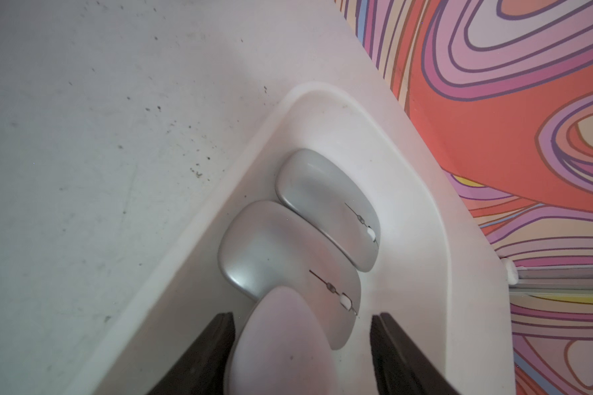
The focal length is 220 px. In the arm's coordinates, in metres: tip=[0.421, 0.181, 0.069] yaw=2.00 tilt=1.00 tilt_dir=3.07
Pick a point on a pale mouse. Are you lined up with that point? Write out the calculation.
Pale mouse: at (279, 346)
Where the gripper would land if lowered straight down: (252, 315)
Gap right in the image: about -0.017 m (measured parallel to the ground, though from here the point appears right of the landing spot)
Gap up in the image: about -0.004 m
Image right, in the arm's axes = (cos(yaw), sin(yaw)) = (cos(2.00), sin(2.00)) = (-0.416, 0.909)
Image up, in the arm's axes = (-sin(yaw), cos(yaw)) = (-0.909, -0.416)
Move = gap right * image right + gap up * image up = -0.017 * (-0.416, 0.909) + (-0.004) * (-0.909, -0.416) = (0.011, -0.014) m
Goal = tip + move = (0.421, 0.181) + (0.011, -0.014) = (0.432, 0.167) m
Length of the move = sqrt(0.011^2 + (-0.014)^2) = 0.018 m
Lined up (within 0.02 m)? 0.018 < 0.02, so yes
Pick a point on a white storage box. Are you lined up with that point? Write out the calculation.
White storage box: at (309, 100)
Where the gripper would land if lowered straight down: (252, 315)
Gap right in the image: about 0.000 m
Gap up in the image: about 0.116 m
Image right, in the arm's axes = (cos(yaw), sin(yaw)) = (cos(2.00), sin(2.00)) = (-0.416, 0.909)
Image up, in the arm's axes = (-sin(yaw), cos(yaw)) = (-0.909, -0.416)
Move = gap right * image right + gap up * image up = 0.000 * (-0.416, 0.909) + 0.116 * (-0.909, -0.416) = (-0.105, -0.048) m
Goal = tip + move = (0.421, 0.181) + (-0.105, -0.048) = (0.316, 0.133) m
Length of the move = sqrt((-0.105)^2 + (-0.048)^2) = 0.115 m
Lined up (within 0.02 m)? 0.115 >= 0.02, so no
